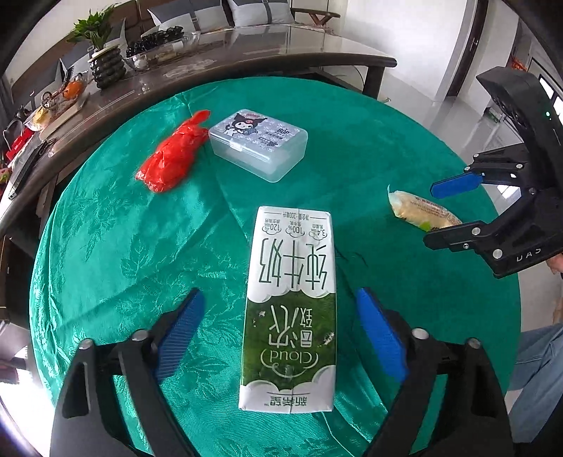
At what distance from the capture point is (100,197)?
190mm

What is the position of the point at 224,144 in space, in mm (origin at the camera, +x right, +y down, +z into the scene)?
(-55, -89, 192)

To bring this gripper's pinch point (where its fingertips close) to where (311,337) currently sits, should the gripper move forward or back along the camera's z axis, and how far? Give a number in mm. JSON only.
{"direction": "back", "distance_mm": 33}

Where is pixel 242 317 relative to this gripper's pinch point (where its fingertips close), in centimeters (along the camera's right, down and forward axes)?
(-2.6, 2.1, 0.8)

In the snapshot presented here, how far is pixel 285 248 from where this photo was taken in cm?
12.0

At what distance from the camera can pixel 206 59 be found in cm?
34.7

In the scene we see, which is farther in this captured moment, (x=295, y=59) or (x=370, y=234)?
(x=295, y=59)

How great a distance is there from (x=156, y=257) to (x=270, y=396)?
0.137 metres

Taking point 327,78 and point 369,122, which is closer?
point 369,122

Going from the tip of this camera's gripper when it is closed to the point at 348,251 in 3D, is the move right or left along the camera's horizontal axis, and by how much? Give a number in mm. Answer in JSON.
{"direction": "right", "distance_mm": 54}

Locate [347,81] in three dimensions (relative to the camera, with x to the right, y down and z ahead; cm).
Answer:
(29.3, -68.4, 74.4)

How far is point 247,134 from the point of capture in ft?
0.616

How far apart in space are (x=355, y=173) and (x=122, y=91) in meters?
0.516

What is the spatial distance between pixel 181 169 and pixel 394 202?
0.198 meters

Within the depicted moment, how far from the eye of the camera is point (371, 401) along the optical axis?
0.345ft

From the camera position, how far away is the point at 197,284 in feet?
0.483

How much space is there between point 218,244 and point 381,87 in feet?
6.640

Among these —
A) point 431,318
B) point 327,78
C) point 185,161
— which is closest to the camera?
point 431,318

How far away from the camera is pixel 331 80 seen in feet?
2.329

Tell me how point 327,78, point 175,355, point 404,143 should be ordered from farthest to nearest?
point 327,78
point 404,143
point 175,355

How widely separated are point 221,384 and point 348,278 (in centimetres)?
11.9

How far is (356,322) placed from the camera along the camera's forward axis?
13.8 centimetres

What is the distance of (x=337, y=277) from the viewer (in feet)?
0.506

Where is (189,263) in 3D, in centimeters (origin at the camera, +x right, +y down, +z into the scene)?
(-7.1, 2.2, 15.6)

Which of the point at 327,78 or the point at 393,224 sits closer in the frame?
the point at 393,224

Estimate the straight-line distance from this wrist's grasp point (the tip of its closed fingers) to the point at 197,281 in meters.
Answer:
0.064

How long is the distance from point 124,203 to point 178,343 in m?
0.184
